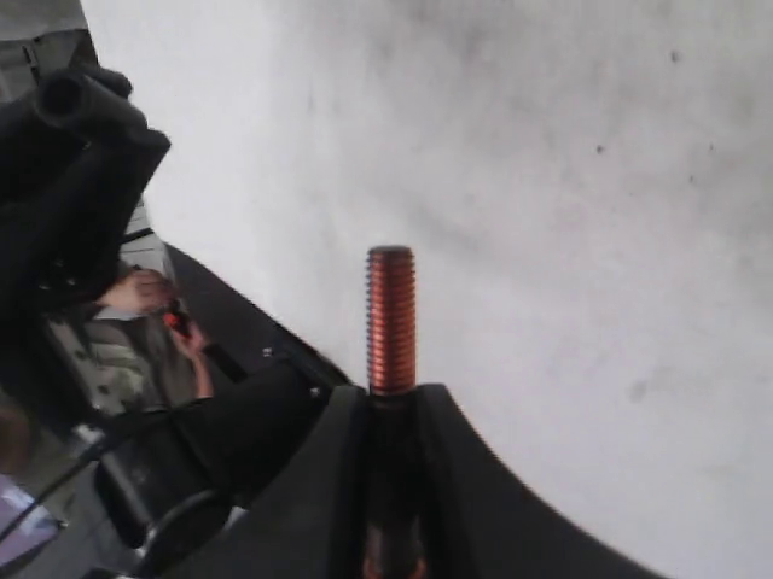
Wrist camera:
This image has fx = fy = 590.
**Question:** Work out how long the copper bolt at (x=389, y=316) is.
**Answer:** ~0.03 metres.

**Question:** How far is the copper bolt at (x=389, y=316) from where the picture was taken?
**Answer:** ~0.11 metres.

